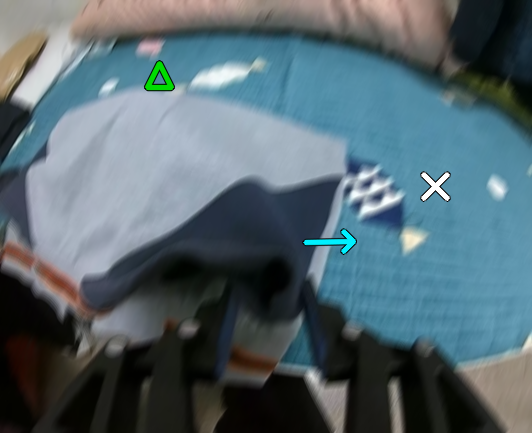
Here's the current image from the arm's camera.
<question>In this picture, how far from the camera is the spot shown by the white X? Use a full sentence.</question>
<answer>The depth of the spot shown by the white X is 256 millimetres.</answer>
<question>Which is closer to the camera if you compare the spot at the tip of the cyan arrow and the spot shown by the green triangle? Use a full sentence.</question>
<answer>From the camera's viewpoint, the closer of the spot at the tip of the cyan arrow and the spot shown by the green triangle is the spot at the tip of the cyan arrow.</answer>
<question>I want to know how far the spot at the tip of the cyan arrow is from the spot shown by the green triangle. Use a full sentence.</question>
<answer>The real-world distance between the spot at the tip of the cyan arrow and the spot shown by the green triangle is approximately 428 millimetres.</answer>
